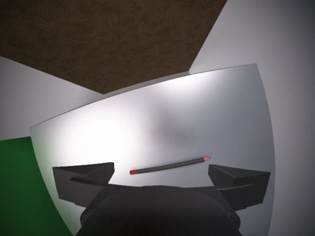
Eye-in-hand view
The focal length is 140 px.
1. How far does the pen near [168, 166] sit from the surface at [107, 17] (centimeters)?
32.8 cm
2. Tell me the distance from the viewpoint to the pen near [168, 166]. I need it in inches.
9.1 in
